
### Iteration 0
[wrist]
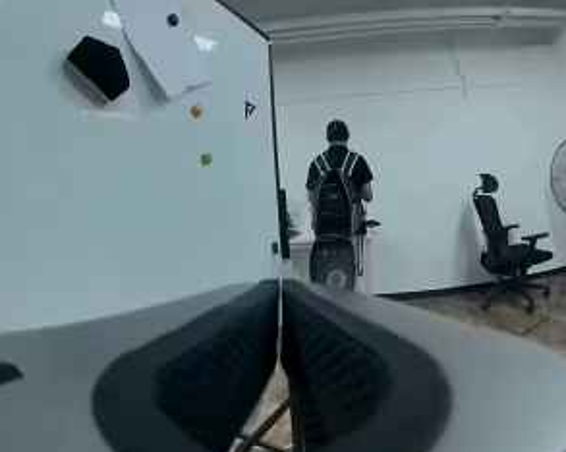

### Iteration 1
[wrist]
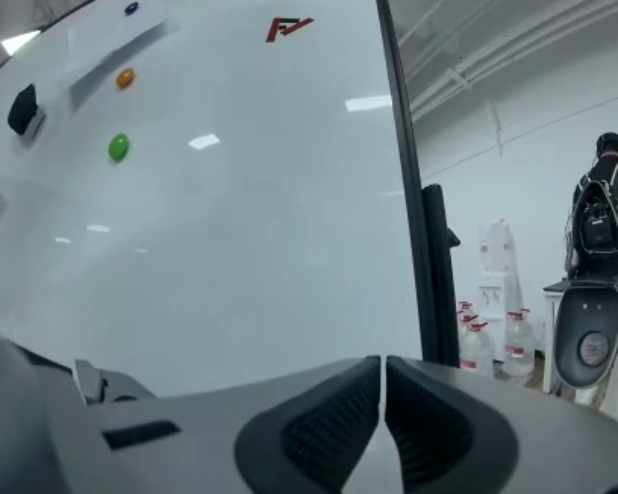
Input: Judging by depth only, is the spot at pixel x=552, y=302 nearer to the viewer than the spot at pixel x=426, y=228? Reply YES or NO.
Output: NO
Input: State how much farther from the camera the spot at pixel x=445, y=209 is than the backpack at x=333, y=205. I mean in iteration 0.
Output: The spot at pixel x=445, y=209 sits 0.88 m further back.
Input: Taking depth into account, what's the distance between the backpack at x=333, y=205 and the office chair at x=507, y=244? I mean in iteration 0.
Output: About 1.73 m, straight-line.
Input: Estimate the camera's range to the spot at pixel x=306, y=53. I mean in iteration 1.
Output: Approximately 0.25 m.
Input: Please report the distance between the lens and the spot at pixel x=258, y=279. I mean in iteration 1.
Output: 0.23 m from the camera.
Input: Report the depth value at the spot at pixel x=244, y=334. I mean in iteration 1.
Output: I'd estimate 0.23 m.
